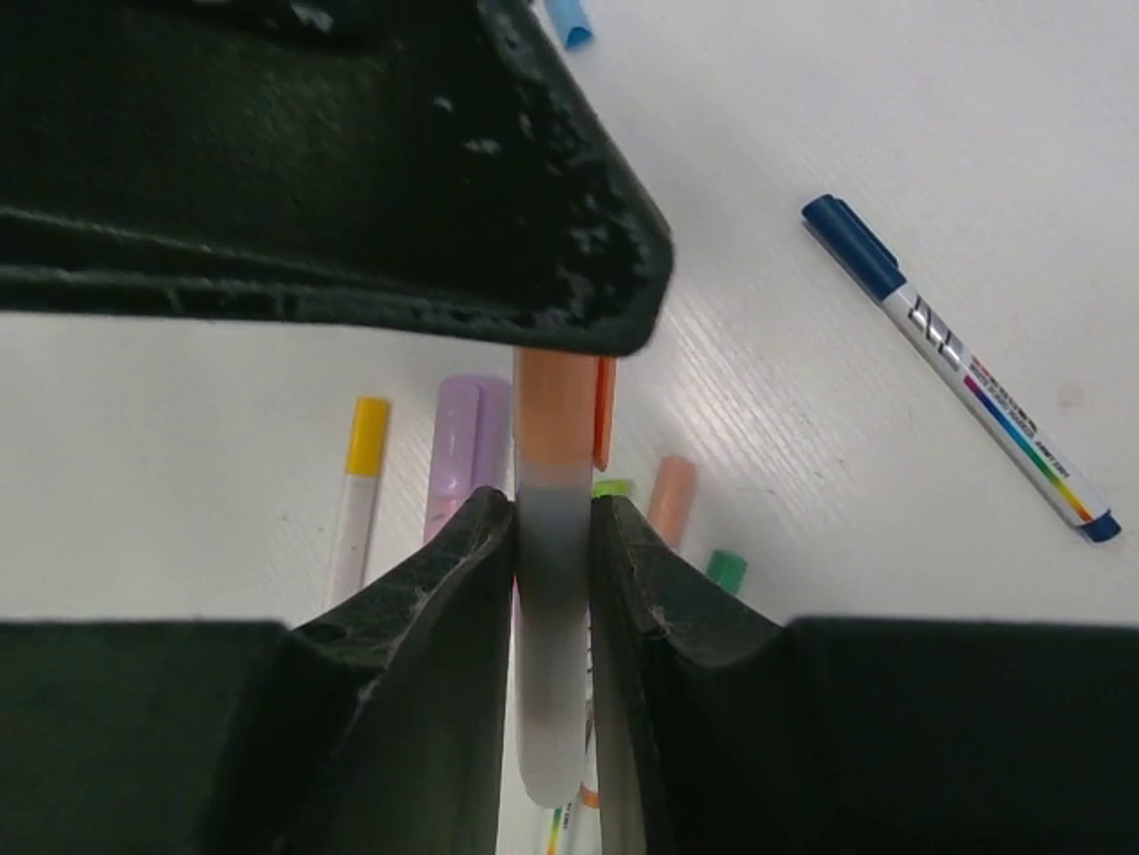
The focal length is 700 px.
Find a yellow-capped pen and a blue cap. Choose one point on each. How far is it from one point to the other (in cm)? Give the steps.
Yellow-capped pen: at (369, 426), depth ≈ 27.2 cm
Blue cap: at (828, 214), depth ≈ 23.8 cm
Difference across the image ≈ 18.1 cm
Depth difference = 27.2 - 23.8 = 3.4 cm
Total distance = sqrt(difference across the image^2 + depth difference^2) = sqrt(18.1^2 + 3.4^2) = 18.4 cm
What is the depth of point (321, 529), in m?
0.278
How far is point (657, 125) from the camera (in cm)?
26.4
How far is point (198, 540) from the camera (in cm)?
29.0
